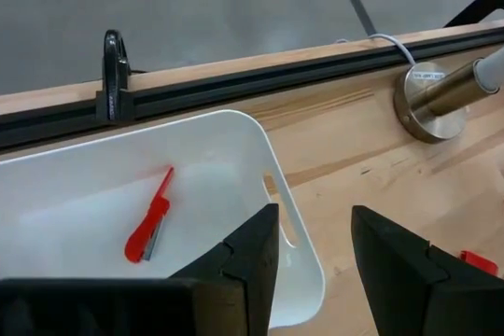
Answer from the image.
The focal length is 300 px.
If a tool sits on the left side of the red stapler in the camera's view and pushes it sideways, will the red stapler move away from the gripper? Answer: no
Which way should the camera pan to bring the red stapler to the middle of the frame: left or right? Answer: left
